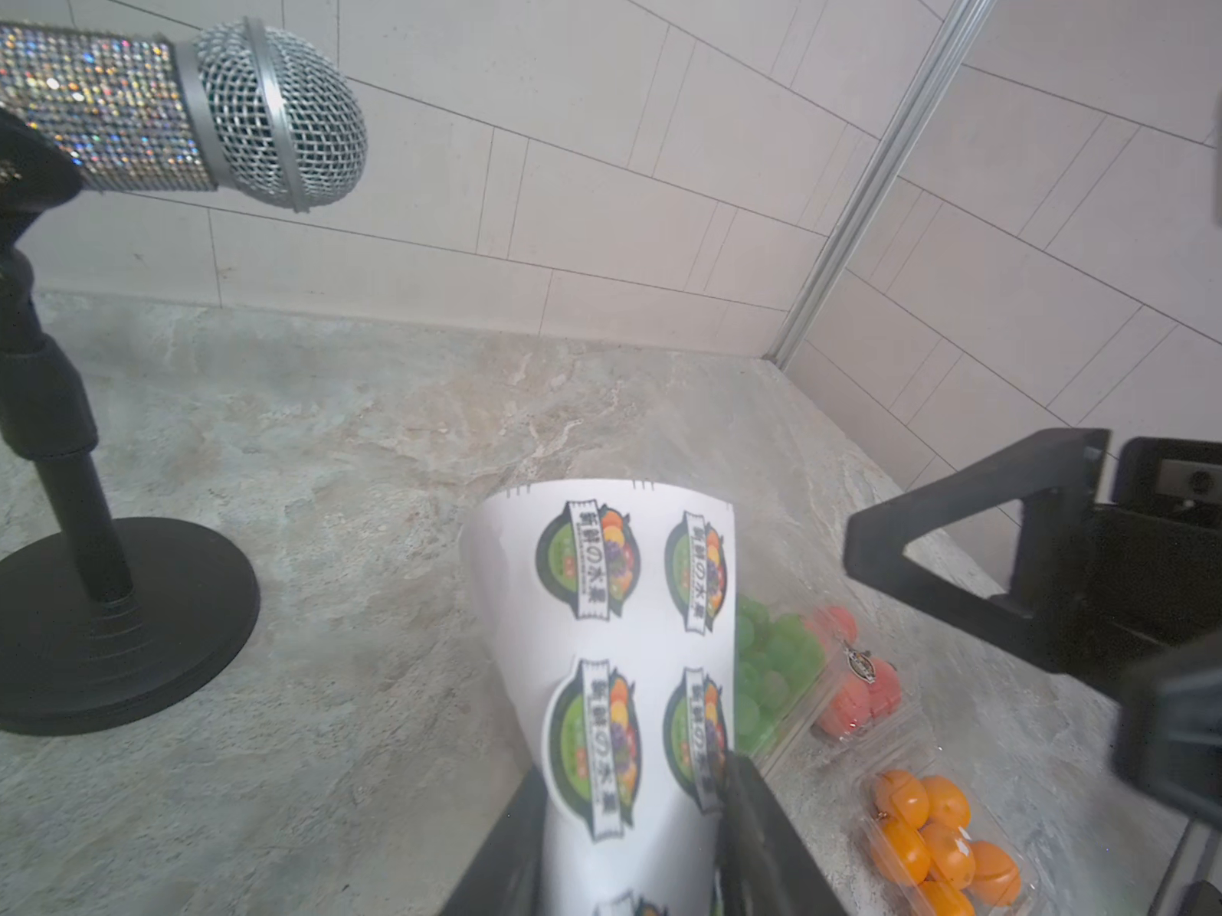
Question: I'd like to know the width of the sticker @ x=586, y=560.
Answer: 1.9 cm

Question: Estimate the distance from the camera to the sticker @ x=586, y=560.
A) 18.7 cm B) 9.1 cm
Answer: B) 9.1 cm

